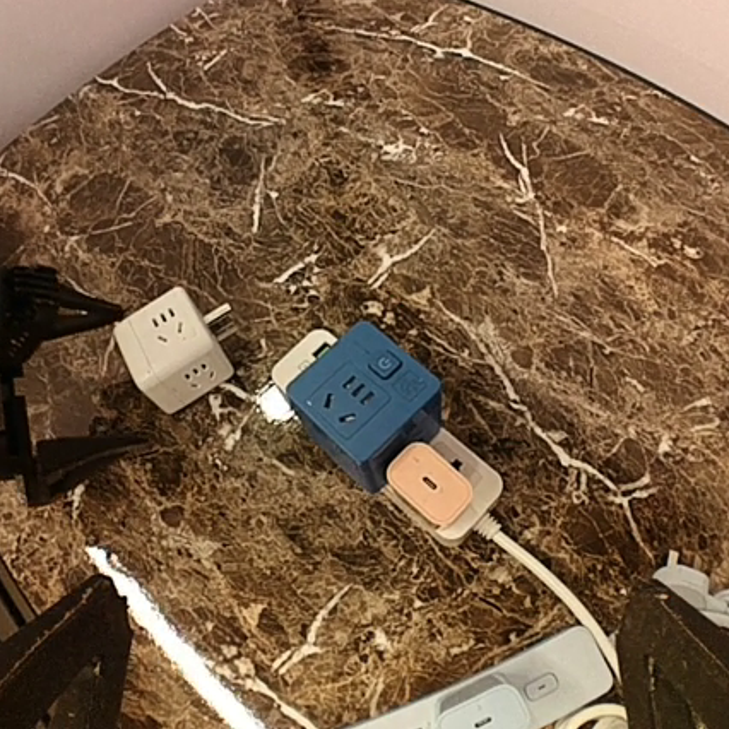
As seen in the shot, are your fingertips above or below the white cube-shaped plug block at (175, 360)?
Below.
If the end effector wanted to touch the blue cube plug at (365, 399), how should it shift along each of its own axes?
Left 0.005 metres / down 0.072 metres / forward 0.183 metres.
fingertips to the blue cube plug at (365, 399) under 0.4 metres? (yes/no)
Yes.
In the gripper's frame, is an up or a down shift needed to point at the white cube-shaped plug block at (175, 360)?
Down.
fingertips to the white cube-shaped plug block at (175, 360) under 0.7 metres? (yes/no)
Yes.
